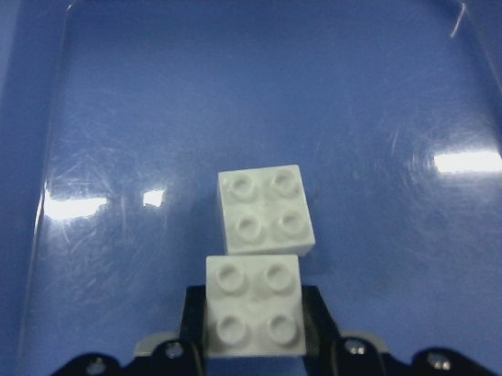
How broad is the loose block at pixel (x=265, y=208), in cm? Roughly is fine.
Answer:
Looks like 3 centimetres.
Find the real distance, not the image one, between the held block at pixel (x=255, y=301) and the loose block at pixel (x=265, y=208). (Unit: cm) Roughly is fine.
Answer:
Somewhere around 3 centimetres.
